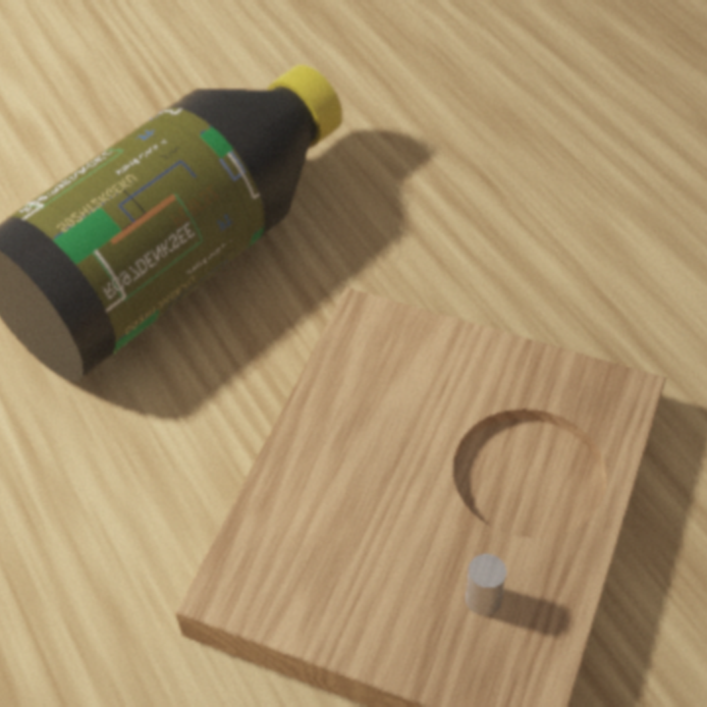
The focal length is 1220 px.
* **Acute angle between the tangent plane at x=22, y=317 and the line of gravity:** 0 deg
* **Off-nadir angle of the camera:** 38 deg
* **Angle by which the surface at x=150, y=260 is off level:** 62 deg
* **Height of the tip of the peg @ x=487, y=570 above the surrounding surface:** 2 centimetres
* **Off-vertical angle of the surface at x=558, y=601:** 90 deg
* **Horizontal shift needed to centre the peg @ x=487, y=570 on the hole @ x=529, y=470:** 5 centimetres
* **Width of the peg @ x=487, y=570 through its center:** 1 centimetre
